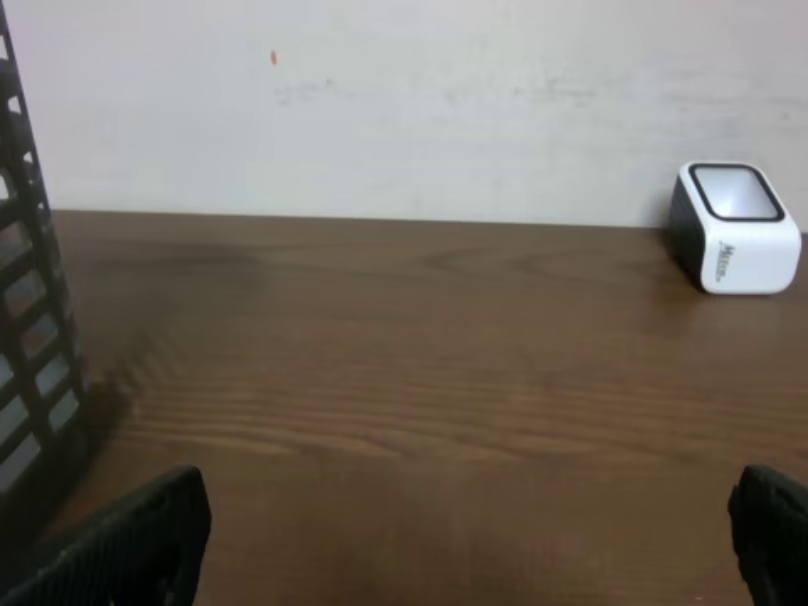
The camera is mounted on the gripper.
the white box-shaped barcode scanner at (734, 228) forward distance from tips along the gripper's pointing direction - 37.5cm
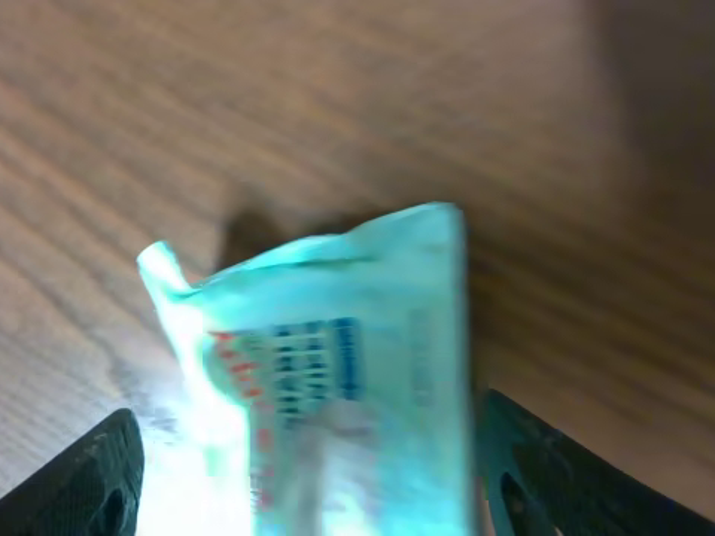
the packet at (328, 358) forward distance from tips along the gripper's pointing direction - 2.3cm
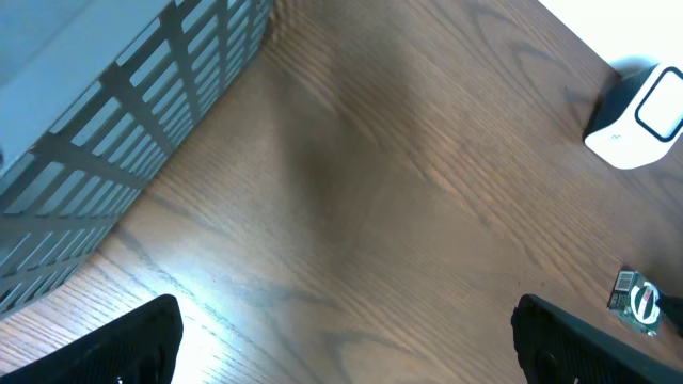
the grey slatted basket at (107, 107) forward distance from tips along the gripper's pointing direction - 9.7cm
